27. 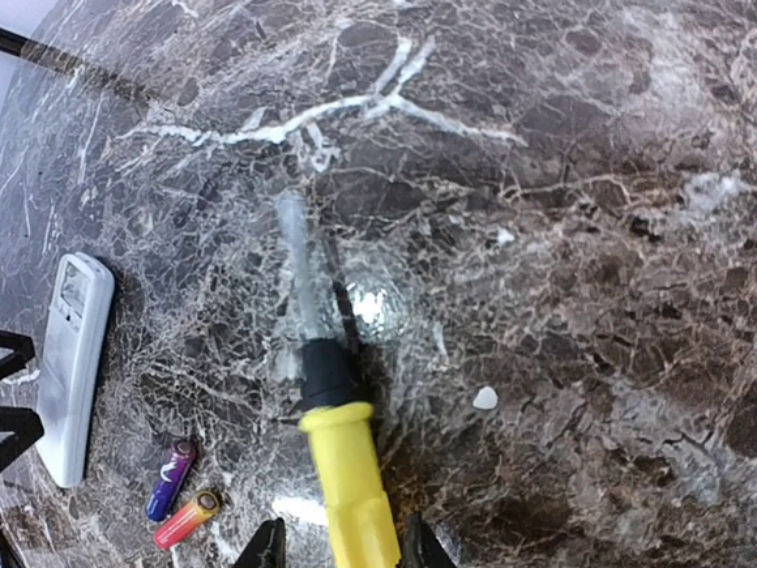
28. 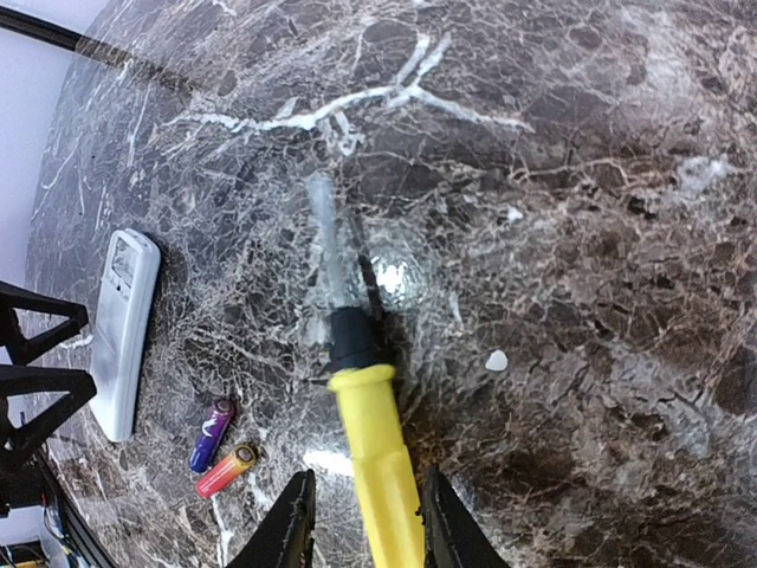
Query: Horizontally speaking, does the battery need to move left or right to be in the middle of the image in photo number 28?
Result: Right.
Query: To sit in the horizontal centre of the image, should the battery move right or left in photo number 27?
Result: Right.
